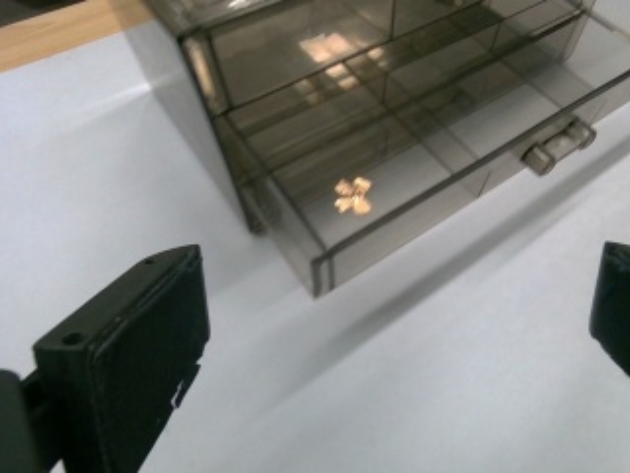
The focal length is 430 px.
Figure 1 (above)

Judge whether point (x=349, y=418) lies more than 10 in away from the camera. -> Nope
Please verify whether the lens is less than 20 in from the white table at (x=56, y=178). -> Yep
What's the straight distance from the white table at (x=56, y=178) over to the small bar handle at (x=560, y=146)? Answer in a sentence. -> Taking depth into account, the white table at (x=56, y=178) and the small bar handle at (x=560, y=146) are 10 in apart.
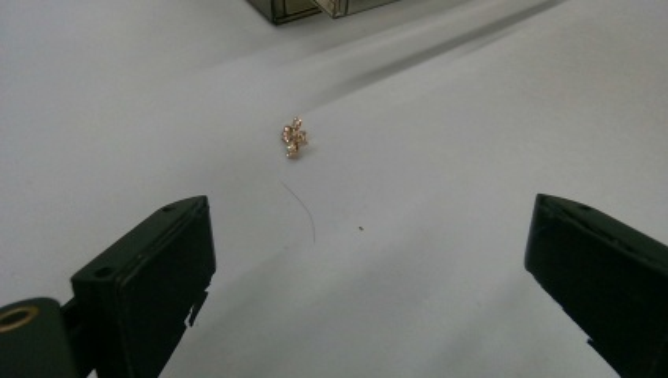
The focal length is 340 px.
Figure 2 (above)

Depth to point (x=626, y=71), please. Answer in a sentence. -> The camera is separated from point (x=626, y=71) by 8 in.
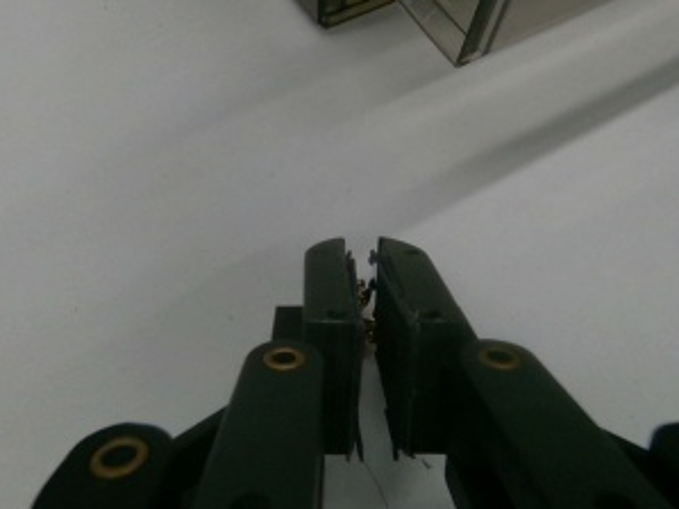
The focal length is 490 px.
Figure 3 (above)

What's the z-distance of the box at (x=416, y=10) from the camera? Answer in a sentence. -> The box at (x=416, y=10) sits 4 in from the camera.
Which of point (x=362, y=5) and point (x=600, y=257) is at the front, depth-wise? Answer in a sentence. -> Between point (x=600, y=257) and point (x=362, y=5), the nearer to the camera turns out to be point (x=600, y=257).
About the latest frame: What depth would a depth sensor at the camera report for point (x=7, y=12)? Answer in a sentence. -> The distance from the camera to point (x=7, y=12) comes out to 6 in.
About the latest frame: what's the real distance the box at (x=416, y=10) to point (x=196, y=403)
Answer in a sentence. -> The straight-line distance between the box at (x=416, y=10) and point (x=196, y=403) is 4 in.
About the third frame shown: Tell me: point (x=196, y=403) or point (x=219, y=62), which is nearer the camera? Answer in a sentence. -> The nearer to the camera, of point (x=196, y=403) and point (x=219, y=62), is point (x=196, y=403).
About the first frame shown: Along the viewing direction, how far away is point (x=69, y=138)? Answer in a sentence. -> Measured from the camera, point (x=69, y=138) is 10 in away.
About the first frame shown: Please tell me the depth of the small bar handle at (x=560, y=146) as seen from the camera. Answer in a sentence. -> The camera is separated from the small bar handle at (x=560, y=146) by 6 in.
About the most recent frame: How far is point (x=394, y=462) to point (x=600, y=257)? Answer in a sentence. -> Measured in 3D, the distance from point (x=394, y=462) to point (x=600, y=257) is 3 in.
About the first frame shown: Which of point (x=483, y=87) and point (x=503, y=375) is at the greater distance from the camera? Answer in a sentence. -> Of point (x=483, y=87) and point (x=503, y=375), the more distant from the viewpoint is point (x=483, y=87).
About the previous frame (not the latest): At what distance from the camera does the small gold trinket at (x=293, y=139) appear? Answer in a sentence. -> Measured from the camera, the small gold trinket at (x=293, y=139) is 6 in away.
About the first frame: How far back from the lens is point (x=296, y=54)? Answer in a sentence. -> Along the camera's viewing axis, point (x=296, y=54) is 6 in out.
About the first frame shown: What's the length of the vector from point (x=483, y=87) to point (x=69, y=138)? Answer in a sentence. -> The 3D distance between point (x=483, y=87) and point (x=69, y=138) comes to 9 in.
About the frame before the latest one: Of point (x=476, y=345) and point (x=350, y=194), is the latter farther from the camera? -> Yep
